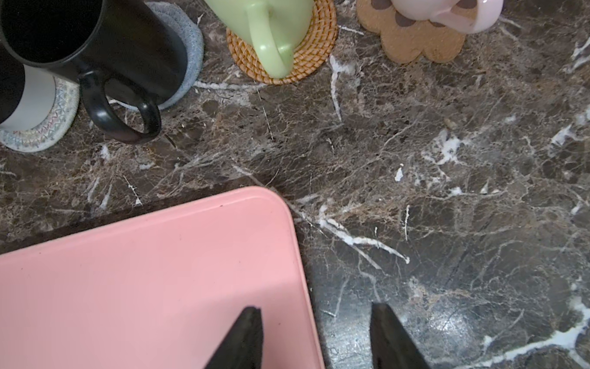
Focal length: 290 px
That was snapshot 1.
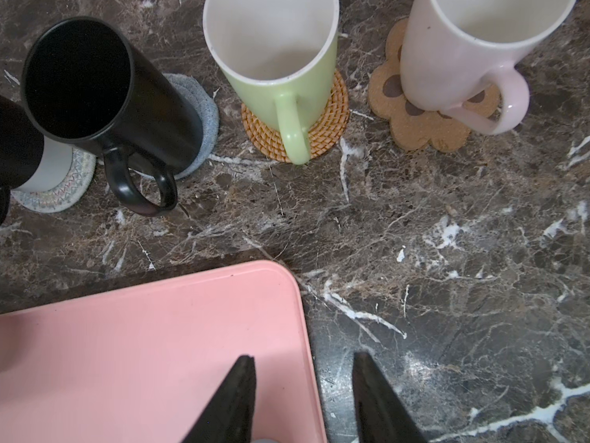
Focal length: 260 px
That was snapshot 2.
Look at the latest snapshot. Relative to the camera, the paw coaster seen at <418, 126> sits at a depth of 24.2 centimetres.
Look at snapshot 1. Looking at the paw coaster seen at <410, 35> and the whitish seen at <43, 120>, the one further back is the whitish.
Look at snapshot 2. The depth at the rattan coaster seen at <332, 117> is 25.4 centimetres.
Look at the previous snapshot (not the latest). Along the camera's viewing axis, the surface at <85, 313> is 30.0 centimetres out.
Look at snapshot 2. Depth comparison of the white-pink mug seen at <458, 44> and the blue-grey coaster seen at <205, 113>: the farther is the blue-grey coaster.
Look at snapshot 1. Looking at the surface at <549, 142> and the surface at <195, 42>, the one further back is the surface at <195, 42>.
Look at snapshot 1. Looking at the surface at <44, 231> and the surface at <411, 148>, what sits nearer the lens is the surface at <411, 148>.
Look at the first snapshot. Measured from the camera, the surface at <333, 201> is 26.1 centimetres away.
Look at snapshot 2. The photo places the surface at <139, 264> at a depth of 27.3 centimetres.
